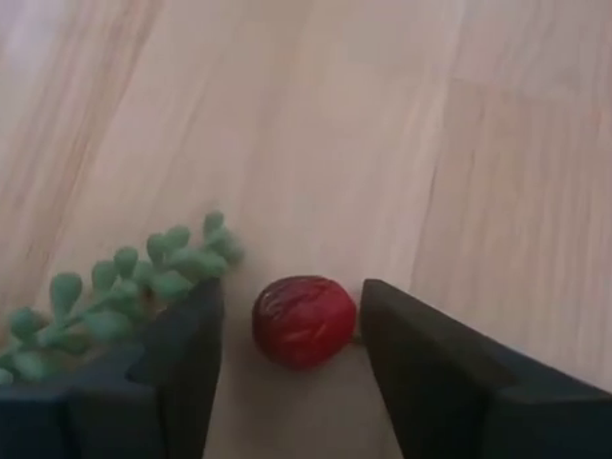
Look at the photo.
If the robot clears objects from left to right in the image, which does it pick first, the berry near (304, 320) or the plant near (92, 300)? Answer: the plant
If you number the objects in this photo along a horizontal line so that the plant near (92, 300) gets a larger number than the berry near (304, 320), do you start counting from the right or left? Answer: right
